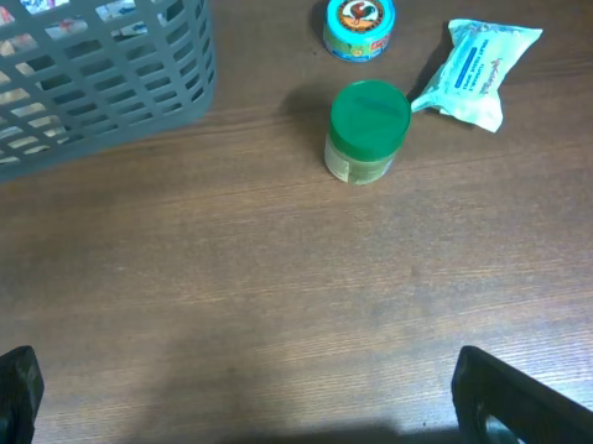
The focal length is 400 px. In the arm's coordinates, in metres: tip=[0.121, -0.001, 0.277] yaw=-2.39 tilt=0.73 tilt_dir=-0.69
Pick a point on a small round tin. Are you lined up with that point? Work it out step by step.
Small round tin: pixel (360, 17)
Where the gripper would land, going straight down: (283, 348)
Offset right in the image: about 0.088 m
Offset up in the image: about 0.337 m
Image right, in the arm's axes = (cos(yaw), sin(yaw)) = (cos(-2.39), sin(-2.39)) = (-0.731, -0.683)
Image up, in the arm's axes = (-sin(yaw), cos(yaw)) = (0.683, -0.731)
Move = offset right * image right + offset up * image up = 0.088 * (-0.731, -0.683) + 0.337 * (0.683, -0.731) = (0.166, -0.306) m
Goal = tip + move = (0.121, -0.001) + (0.166, -0.306) = (0.287, -0.307) m
Distance to move = sqrt(0.166^2 + (-0.306)^2) = 0.348 m
Lined up (within 0.02 m)? 0.348 >= 0.02, so no
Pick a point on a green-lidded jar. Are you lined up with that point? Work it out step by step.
Green-lidded jar: pixel (372, 114)
Where the gripper would land, going straight down: (283, 348)
Offset right in the image: about 0.078 m
Offset up in the image: about 0.189 m
Image right, in the arm's axes = (cos(yaw), sin(yaw)) = (cos(-2.39), sin(-2.39)) = (-0.731, -0.683)
Image up, in the arm's axes = (-sin(yaw), cos(yaw)) = (0.683, -0.731)
Move = offset right * image right + offset up * image up = 0.078 * (-0.731, -0.683) + 0.189 * (0.683, -0.731) = (0.072, -0.191) m
Goal = tip + move = (0.121, -0.001) + (0.072, -0.191) = (0.193, -0.192) m
Distance to move = sqrt(0.072^2 + (-0.191)^2) = 0.204 m
Lined up (within 0.02 m)? 0.204 >= 0.02, so no
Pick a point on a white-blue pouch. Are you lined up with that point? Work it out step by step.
White-blue pouch: pixel (490, 43)
Where the gripper would land, going straight down: (283, 348)
Offset right in the image: about 0.211 m
Offset up in the image: about 0.292 m
Image right, in the arm's axes = (cos(yaw), sin(yaw)) = (cos(-2.39), sin(-2.39)) = (-0.731, -0.683)
Image up, in the arm's axes = (-sin(yaw), cos(yaw)) = (0.683, -0.731)
Move = offset right * image right + offset up * image up = 0.211 * (-0.731, -0.683) + 0.292 * (0.683, -0.731) = (0.045, -0.358) m
Goal = tip + move = (0.121, -0.001) + (0.045, -0.358) = (0.166, -0.359) m
Distance to move = sqrt(0.045^2 + (-0.358)^2) = 0.361 m
Lined up (within 0.02 m)? 0.361 >= 0.02, so no
